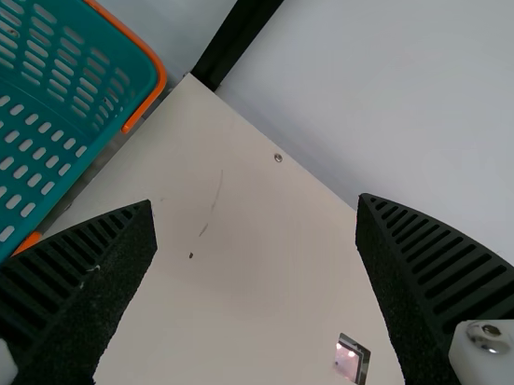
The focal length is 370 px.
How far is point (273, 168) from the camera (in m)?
0.532
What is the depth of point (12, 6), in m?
0.403
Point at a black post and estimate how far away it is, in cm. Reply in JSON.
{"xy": [241, 34], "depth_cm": 44.8}
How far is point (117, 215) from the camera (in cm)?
11.8
